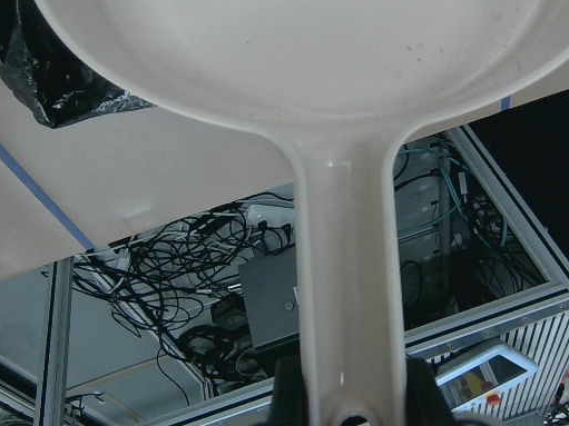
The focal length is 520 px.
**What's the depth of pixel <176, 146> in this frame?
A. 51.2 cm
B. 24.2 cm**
A

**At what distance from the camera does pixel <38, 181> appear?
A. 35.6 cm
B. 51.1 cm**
B

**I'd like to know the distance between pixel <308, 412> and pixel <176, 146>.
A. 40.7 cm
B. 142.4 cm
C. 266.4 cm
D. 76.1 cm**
A

